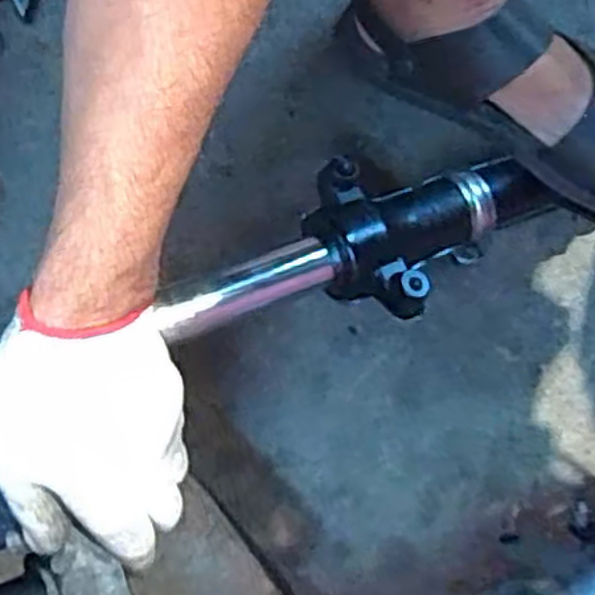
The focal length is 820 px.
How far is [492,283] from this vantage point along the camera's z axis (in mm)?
630

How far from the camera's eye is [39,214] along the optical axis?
583 millimetres

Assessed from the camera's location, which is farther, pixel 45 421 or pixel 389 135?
pixel 389 135

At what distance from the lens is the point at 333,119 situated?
611mm

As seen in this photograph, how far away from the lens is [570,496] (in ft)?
2.094

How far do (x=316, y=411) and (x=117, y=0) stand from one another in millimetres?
382

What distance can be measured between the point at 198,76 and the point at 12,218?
0.333 m

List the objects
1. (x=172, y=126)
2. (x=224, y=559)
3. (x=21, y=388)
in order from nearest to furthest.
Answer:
(x=172, y=126) → (x=21, y=388) → (x=224, y=559)

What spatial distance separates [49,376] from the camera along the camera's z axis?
0.373 metres

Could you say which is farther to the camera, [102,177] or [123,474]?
[123,474]

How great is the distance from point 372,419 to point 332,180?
186 mm

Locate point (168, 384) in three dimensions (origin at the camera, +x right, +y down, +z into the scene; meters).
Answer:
(-0.065, 0.041, 0.415)

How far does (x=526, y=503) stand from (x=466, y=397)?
0.259ft

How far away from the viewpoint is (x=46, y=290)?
1.122ft

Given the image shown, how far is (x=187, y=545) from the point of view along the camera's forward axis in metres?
0.483

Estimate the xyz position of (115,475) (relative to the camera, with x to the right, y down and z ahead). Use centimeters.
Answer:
(-8.5, 7.9, 38.7)

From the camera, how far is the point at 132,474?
0.392 metres

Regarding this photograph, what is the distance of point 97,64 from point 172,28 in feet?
0.123

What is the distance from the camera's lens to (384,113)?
59.8 centimetres

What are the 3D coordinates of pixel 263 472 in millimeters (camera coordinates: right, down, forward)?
(-27, 116, 597)

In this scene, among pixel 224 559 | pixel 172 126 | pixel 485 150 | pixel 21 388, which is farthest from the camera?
pixel 485 150

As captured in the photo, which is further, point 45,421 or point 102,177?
point 45,421

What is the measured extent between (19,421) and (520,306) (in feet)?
1.285
